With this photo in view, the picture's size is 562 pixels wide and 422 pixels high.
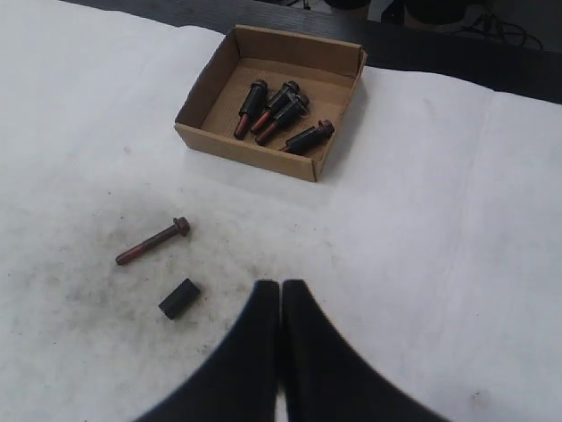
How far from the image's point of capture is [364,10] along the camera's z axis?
3.599 feet

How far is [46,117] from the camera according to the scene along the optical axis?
0.520 m

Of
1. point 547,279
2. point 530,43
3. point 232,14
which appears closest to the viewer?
point 547,279

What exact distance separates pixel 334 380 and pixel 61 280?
410 mm

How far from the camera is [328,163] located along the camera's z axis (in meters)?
0.441

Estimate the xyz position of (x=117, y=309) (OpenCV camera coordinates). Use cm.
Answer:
(-14.7, 8.8, 39.9)

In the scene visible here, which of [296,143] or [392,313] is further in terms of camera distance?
[296,143]

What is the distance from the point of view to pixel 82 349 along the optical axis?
38.6 centimetres

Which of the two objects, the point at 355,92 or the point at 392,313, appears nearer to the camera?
the point at 392,313

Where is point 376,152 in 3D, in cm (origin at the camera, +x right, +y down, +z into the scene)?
(9.7, -5.9, 43.9)

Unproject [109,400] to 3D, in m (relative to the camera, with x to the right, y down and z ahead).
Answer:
(-0.139, 0.153, 0.365)

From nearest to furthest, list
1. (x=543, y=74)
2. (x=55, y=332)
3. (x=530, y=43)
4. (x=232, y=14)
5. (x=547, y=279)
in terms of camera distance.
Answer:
(x=547, y=279), (x=55, y=332), (x=543, y=74), (x=232, y=14), (x=530, y=43)

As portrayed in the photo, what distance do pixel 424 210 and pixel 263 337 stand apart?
0.346 metres

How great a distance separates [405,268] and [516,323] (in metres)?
0.092

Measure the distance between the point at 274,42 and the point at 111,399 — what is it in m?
0.386

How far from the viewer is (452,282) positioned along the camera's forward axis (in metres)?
0.372

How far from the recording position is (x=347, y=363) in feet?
0.259

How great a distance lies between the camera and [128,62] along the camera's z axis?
0.546 m

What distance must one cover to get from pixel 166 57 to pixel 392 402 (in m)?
0.547

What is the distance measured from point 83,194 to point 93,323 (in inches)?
5.49

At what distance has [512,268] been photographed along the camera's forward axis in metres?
0.371

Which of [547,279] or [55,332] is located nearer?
[547,279]

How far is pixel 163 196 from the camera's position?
0.448 m
